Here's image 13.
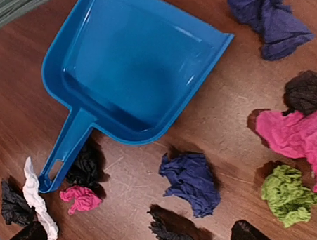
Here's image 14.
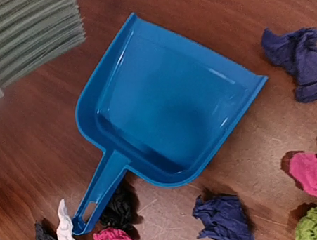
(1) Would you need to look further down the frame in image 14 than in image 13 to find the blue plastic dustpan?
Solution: yes
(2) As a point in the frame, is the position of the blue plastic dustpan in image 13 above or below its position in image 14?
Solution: above
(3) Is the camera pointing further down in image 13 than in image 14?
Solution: yes
